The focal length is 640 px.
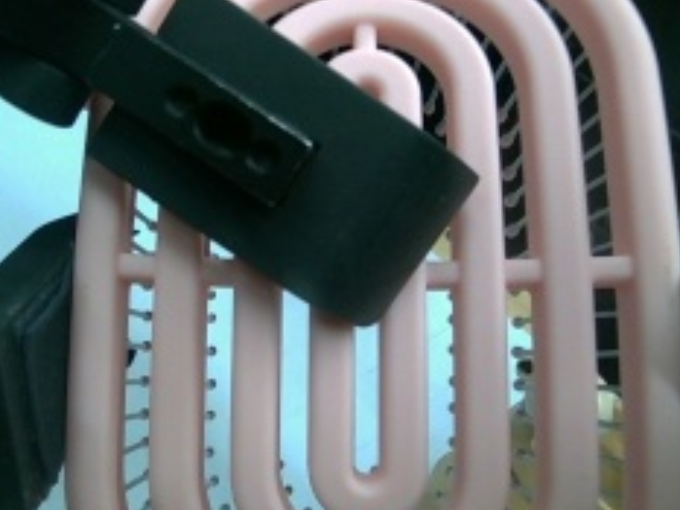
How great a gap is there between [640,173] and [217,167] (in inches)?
1.79

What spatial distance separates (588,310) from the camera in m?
0.070

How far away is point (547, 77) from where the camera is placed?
3.06 inches

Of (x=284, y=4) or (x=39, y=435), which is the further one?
(x=284, y=4)

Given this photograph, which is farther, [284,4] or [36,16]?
[284,4]

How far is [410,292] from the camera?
73 mm

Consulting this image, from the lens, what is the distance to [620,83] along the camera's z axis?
74 mm

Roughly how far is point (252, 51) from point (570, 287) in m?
0.043

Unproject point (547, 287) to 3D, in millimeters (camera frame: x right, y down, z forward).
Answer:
(23, 3, 71)

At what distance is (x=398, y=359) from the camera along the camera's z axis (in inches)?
2.80

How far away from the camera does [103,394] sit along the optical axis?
0.224 feet

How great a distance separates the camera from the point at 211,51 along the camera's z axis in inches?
2.63

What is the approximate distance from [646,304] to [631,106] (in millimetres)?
22

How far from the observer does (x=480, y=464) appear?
0.070 meters

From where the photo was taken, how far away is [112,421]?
69mm

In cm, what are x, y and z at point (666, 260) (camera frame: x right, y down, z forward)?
(3.4, 0.1, 6.9)

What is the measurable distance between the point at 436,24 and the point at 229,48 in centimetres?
2.9

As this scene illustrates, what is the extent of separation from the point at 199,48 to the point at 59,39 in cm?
1.5

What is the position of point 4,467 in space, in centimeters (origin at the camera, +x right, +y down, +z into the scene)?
(-3.3, 2.1, 6.0)
